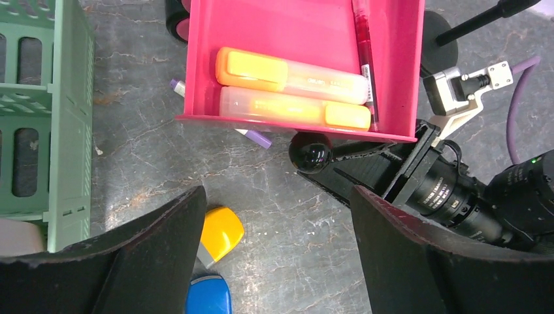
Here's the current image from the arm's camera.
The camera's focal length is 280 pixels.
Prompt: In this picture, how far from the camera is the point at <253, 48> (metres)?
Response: approximately 0.197 m

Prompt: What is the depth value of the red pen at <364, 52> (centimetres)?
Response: approximately 22.8 cm

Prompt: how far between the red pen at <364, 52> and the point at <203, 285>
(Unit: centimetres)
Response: approximately 25.3 cm

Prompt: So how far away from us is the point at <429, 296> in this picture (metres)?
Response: approximately 0.071 m

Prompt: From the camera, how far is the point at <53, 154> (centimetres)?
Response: approximately 17.4 cm

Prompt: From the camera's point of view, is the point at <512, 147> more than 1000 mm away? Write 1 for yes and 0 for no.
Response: 0

